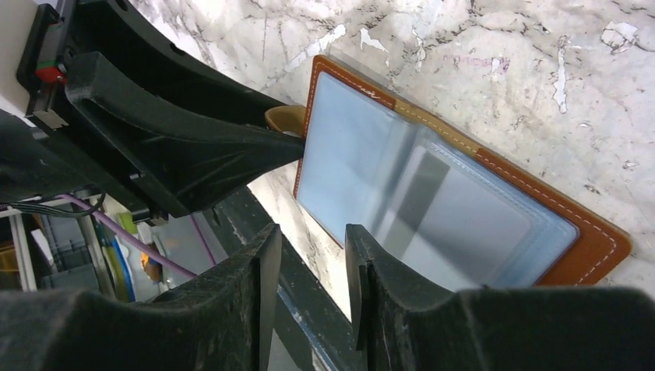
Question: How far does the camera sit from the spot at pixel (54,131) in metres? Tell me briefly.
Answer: The camera is 0.130 m from the spot at pixel (54,131).

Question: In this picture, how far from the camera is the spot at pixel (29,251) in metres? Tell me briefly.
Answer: About 2.010 m.

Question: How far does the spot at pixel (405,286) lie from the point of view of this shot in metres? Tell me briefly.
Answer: Maybe 0.078 m.

